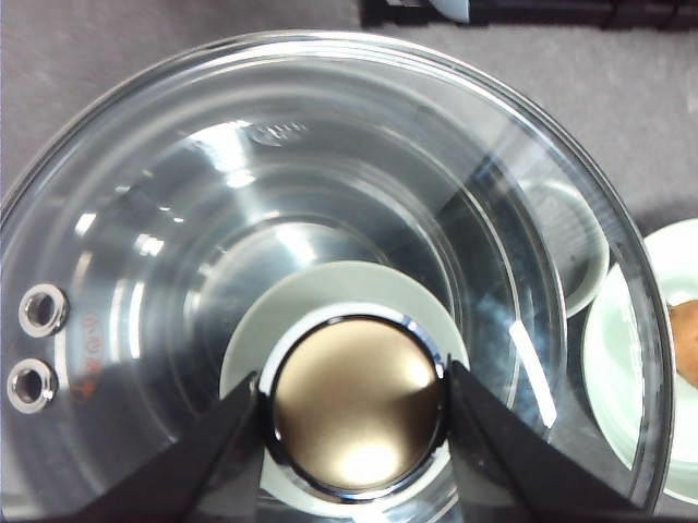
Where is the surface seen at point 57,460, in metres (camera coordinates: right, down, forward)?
(-0.111, 0.073, 0.181)

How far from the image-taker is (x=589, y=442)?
1.138 feet

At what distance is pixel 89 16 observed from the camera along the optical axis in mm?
349

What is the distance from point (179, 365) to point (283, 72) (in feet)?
0.592

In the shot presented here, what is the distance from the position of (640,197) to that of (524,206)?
22.0 cm

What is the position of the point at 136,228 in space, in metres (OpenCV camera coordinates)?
(-0.096, -0.014, 0.212)

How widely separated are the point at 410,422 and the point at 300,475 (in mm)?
27

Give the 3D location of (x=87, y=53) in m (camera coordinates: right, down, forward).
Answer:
(-0.192, -0.144, 0.347)

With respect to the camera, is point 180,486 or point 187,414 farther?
point 187,414

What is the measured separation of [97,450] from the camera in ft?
0.660

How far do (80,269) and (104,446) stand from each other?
0.074m

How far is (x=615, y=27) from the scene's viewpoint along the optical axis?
38.8 cm

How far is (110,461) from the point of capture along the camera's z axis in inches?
8.08

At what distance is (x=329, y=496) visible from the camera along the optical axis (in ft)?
0.369

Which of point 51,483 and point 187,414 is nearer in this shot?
point 51,483

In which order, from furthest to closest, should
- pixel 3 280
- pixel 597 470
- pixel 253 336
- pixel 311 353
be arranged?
pixel 597 470 → pixel 3 280 → pixel 253 336 → pixel 311 353

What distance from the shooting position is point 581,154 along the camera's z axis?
0.611 ft

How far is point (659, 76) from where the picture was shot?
0.390m

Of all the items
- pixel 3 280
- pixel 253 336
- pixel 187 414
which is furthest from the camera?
pixel 187 414

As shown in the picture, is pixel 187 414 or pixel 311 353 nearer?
pixel 311 353

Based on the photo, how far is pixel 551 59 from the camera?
383 millimetres

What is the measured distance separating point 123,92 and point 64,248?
62 mm

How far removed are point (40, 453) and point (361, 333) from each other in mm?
138
